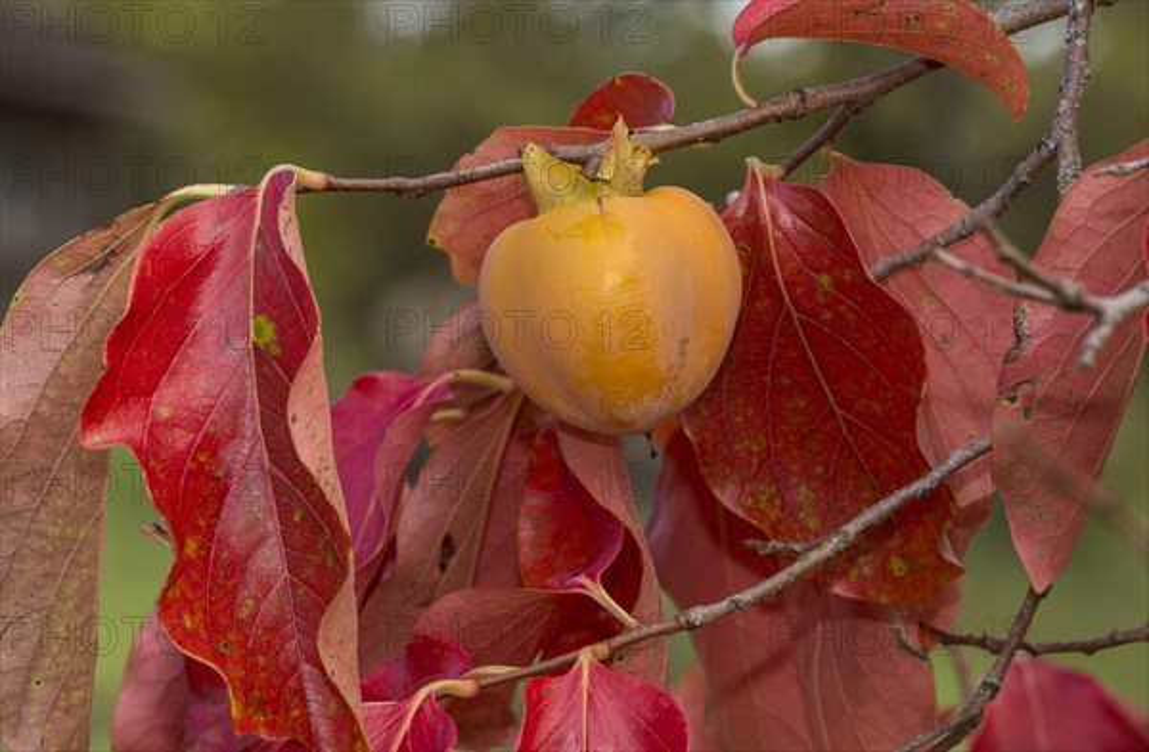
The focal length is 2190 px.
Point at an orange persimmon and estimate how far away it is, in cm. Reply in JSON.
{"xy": [613, 301], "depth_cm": 52.0}
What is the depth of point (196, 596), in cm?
51.3
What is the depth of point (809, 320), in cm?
58.1
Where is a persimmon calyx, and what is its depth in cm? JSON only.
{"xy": [577, 184], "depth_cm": 54.2}
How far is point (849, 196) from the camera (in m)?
0.625
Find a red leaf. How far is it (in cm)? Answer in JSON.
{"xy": [1048, 376], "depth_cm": 52.4}
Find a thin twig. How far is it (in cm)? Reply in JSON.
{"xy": [778, 578], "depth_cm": 53.2}
